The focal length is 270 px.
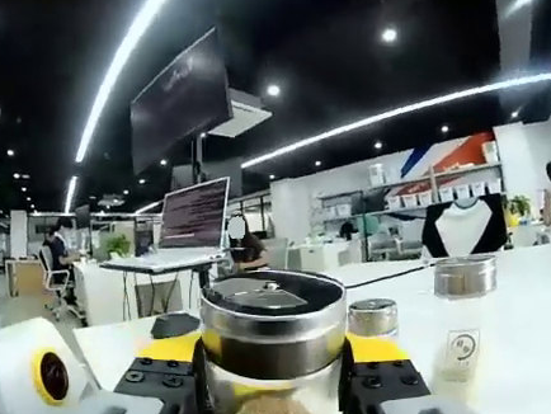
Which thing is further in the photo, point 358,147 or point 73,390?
point 358,147

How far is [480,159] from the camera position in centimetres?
380.5

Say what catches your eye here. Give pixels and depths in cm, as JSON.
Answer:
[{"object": "lid", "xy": [272, 321], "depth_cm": 7.4}]

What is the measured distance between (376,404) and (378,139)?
5.837 meters

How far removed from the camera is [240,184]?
2092mm

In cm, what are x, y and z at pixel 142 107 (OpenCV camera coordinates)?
(-54.7, -41.9, 96.2)

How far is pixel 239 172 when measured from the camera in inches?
84.12

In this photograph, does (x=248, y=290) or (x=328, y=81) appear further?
(x=328, y=81)

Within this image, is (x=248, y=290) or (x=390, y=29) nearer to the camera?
(x=248, y=290)

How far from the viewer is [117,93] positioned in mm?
2865

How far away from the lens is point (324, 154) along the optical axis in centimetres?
578.5

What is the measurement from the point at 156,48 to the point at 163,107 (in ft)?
7.063

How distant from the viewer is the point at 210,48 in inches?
28.37

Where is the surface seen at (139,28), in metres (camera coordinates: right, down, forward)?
(-1.041, -1.390, 1.530)

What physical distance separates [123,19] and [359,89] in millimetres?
3188

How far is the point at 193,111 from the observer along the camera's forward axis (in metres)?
0.769

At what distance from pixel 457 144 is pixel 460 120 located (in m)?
0.511

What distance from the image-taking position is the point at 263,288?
0.096 metres
